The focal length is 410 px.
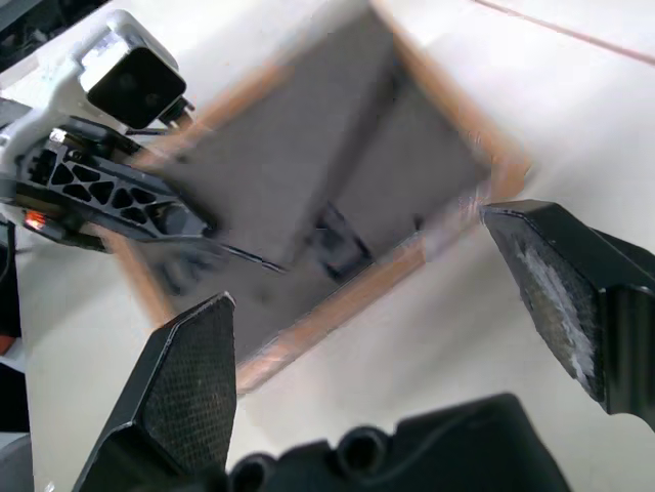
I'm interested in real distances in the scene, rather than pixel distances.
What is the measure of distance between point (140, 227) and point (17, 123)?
0.07m

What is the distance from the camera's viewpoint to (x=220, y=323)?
9.5 cm

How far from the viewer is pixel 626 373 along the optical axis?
0.206 feet

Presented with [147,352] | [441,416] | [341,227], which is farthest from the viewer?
[341,227]

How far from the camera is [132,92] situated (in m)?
0.18

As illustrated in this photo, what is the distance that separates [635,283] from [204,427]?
7.6 centimetres

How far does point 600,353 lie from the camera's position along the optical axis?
6.5 centimetres

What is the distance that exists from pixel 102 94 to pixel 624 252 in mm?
194

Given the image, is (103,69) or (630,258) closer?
(630,258)

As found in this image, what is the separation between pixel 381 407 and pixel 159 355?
11.0cm

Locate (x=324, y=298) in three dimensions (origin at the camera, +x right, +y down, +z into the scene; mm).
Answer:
(1, 21, 159)

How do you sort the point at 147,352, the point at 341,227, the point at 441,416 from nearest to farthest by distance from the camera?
the point at 441,416 → the point at 147,352 → the point at 341,227

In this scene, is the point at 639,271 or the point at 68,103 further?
the point at 68,103

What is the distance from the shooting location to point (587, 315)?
64 mm

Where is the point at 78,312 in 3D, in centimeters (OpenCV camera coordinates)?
(-14.8, 4.0, 24.3)

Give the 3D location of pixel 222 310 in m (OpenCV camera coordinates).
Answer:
(-0.024, 0.016, 0.098)

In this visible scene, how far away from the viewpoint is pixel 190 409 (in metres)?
0.07

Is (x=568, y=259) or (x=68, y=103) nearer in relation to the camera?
(x=568, y=259)

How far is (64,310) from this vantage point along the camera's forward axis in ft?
0.81

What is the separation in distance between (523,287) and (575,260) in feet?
0.08

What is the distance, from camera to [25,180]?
166 millimetres

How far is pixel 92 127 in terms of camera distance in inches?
6.75
